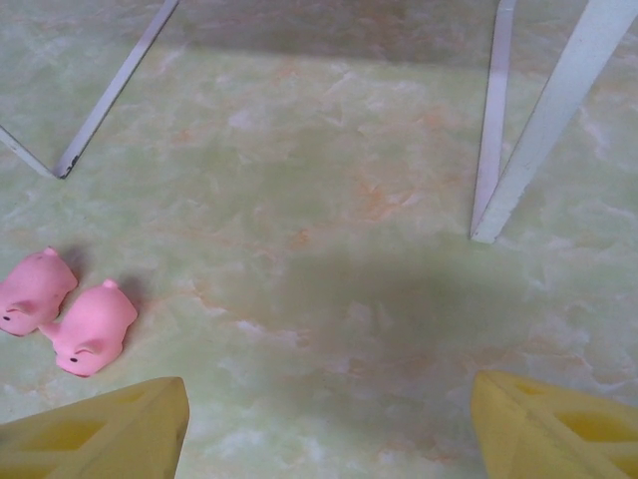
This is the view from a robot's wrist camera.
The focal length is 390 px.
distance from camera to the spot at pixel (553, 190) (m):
0.224
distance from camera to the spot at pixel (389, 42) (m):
0.295
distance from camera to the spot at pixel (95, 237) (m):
0.244
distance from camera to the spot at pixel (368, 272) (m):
0.214
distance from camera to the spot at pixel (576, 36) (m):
0.101
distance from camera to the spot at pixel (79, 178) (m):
0.268
